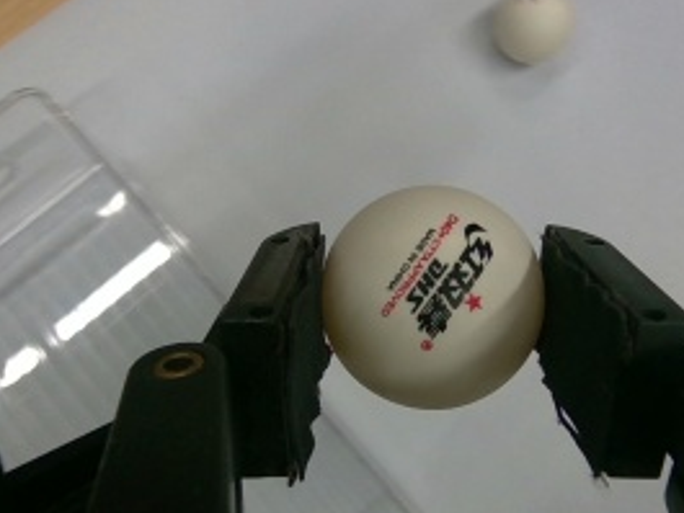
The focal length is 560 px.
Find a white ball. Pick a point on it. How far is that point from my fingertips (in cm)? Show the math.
Where the fingertips would meet: pixel (430, 285), depth: about 11.2 cm
White ball: pixel (533, 16), depth: about 27.6 cm
Forward = object depth - fingertip depth = 27.6 - 11.2 = 16.4 cm
Right of the fingertips: about 6.7 cm
Down from the fingertips: about -12.4 cm
Total distance = sqrt(forward^2 + right^2 + down^2) = sqrt(16.4^2 + 6.7^2 + (-12.4)^2) = 21.6 cm
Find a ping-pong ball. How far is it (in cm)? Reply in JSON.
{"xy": [458, 310], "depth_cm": 7.6}
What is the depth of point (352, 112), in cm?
30.0
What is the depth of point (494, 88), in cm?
30.6
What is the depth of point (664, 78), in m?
0.313
